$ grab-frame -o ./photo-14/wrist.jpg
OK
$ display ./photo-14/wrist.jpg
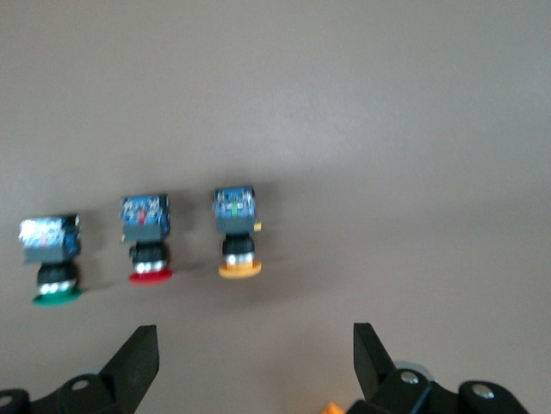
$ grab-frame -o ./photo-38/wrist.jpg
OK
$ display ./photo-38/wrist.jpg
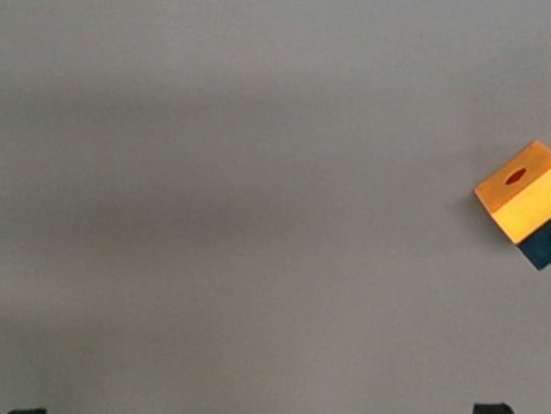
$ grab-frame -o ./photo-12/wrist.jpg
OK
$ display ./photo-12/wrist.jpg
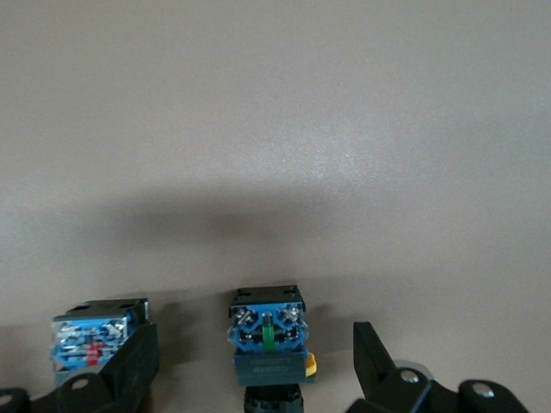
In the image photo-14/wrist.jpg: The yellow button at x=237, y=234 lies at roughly 302 mm from the camera.
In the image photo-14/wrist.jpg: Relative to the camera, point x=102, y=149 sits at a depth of 307 mm.
